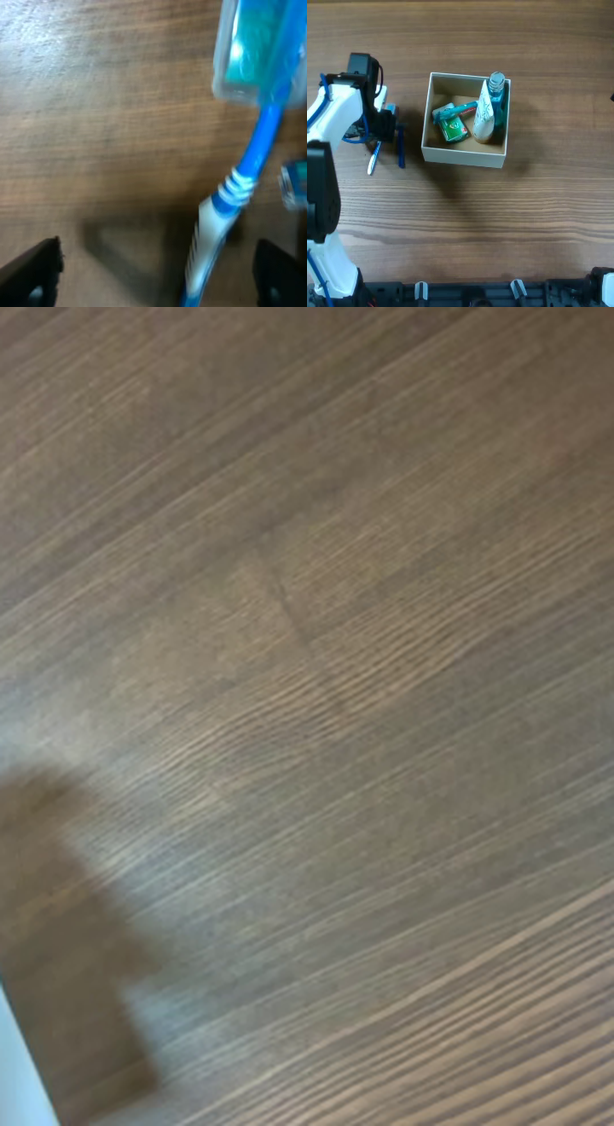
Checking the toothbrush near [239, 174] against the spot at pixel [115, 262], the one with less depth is the toothbrush near [239, 174].
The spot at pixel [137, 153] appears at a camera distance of 0.10 m.
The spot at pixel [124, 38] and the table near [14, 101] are 0.05 m apart.
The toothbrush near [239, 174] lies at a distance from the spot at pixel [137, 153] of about 0.04 m.
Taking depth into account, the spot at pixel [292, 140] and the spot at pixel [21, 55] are 0.10 m apart.
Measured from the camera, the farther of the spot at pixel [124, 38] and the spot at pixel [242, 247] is the spot at pixel [242, 247].
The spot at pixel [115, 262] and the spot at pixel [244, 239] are 0.06 m apart.
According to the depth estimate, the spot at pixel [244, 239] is 0.11 m from the camera.
